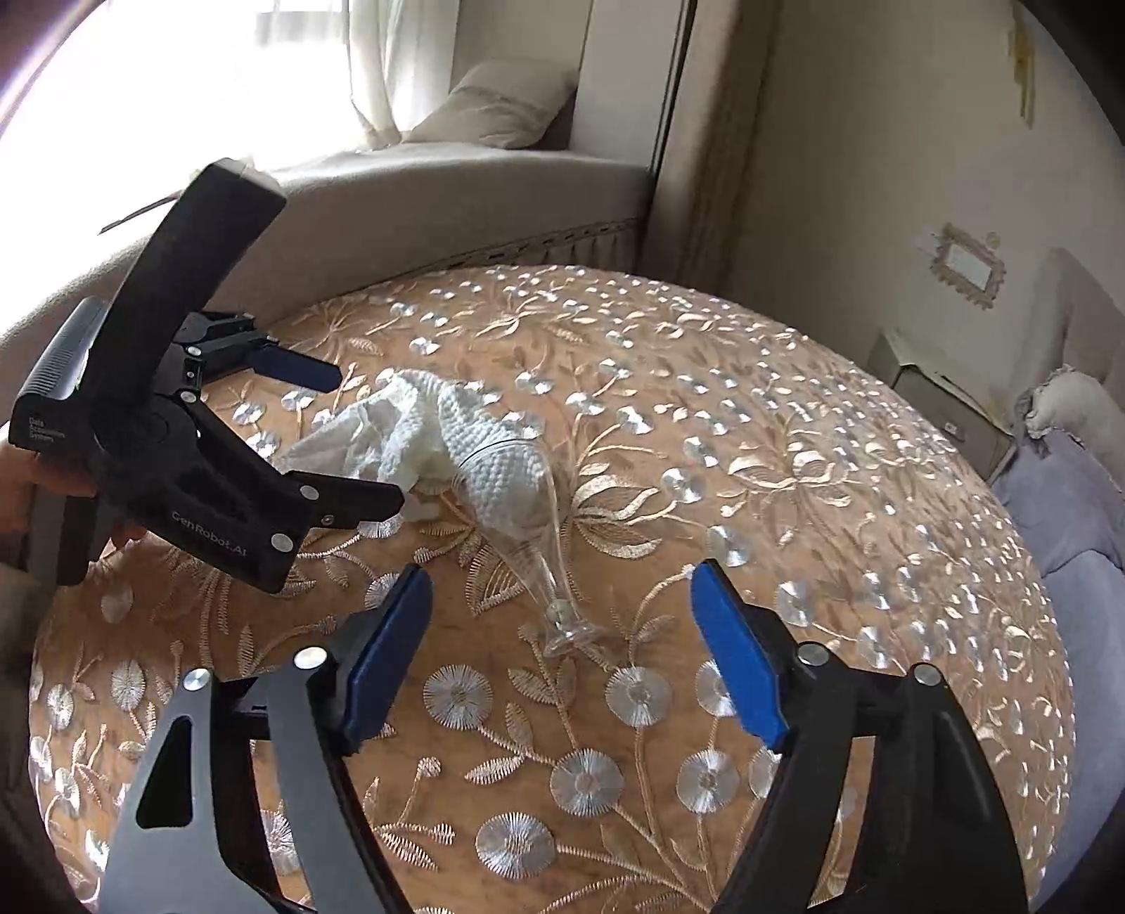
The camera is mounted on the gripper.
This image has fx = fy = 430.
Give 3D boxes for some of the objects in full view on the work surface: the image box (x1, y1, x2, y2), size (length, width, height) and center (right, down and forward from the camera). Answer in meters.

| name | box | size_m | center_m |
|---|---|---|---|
| clear glass | [452, 439, 602, 657] | [0.087, 0.038, 0.026] | [-0.011, 0.033, 0.171] |

